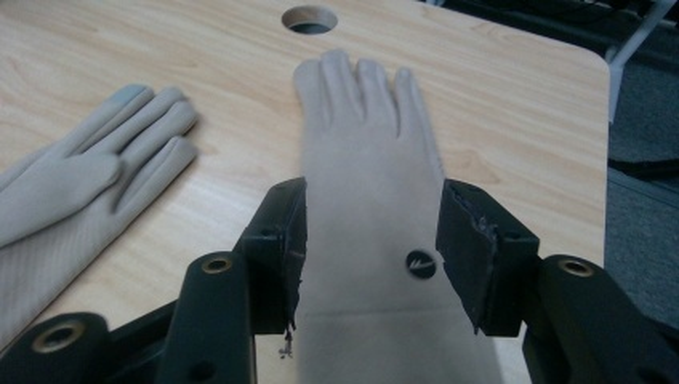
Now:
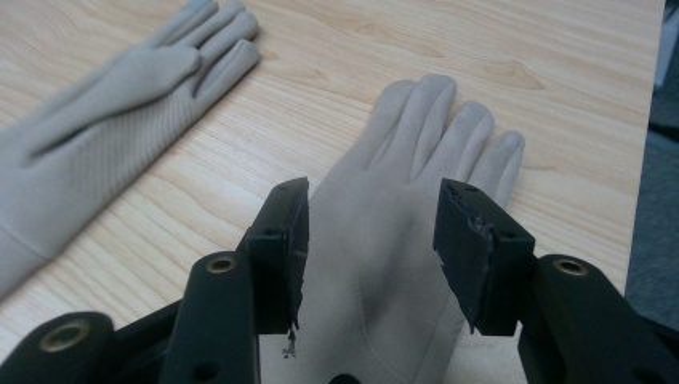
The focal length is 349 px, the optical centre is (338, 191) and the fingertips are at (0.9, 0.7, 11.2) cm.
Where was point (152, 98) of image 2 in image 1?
[61, 219]
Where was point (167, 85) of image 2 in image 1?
[80, 201]
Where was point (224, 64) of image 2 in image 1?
[153, 168]
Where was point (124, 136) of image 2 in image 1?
[20, 270]
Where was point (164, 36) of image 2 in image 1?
[82, 137]
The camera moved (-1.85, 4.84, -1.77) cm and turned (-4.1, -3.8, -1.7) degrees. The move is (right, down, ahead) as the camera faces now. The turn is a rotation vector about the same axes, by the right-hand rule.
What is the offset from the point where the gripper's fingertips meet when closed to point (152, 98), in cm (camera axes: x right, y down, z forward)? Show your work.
Match in image 1: (61, 219)
Lens distortion: small
With the camera's turn undone = (61, 219) rotated by (4.1, 3.8, 1.7) degrees = (97, 186)
Parallax in y = 186 - 98 = 88 px
Pixels from centre = 186 - 191 = -5 px
Depth = (focal length × move down - pixels from centre × move ahead) / parallax = (349 × 4.84 - (-5) × (-1.77)) / 88 = (1689.16 - 8.85) / 88 = 1680.31 / 88 = 19.1 cm
Right of the camera = (x - centre x) × depth / focal length = (152 - 338) × 19.1 / 349 = -10.2 cm
Down from the camera = (y - centre y) × depth / focal length = (98 - 191) × 19.1 / 349 = -5.1 cm
From the fingertips = (right, down, depth) - fingertips = (-10.2, -5.1, 19.1) - (0.9, 0.7, 11.2) = (-11.1, -5.8, 7.9) cm
Between the fingers? no
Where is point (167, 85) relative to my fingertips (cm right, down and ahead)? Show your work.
Match in image 1: (80, 201)
Lens distortion: small
With the camera's turn undone = (80, 201) rotated by (4.1, 3.8, 1.7) degrees = (114, 169)
Parallax in y = 169 - 85 = 84 px
Pixels from centre = 169 - 191 = -22 px
Depth = (focal length × move down - pixels from centre × move ahead) / parallax = (349 × 4.84 - (-22) × (-1.77)) / 84 = (1689.16 - 38.94) / 84 = 1650.22 / 84 = 19.6 cm
Right of the camera = (x - centre x) × depth / focal length = (167 - 338) × 19.6 / 349 = -9.6 cm
Down from the camera = (y - centre y) × depth / focal length = (85 - 191) × 19.6 / 349 = -6.0 cm
From the fingertips = (right, down, depth) - fingertips = (-9.6, -6.0, 19.6) - (0.9, 0.7, 11.2) = (-10.5, -6.7, 8.4) cm
Between the fingers? no
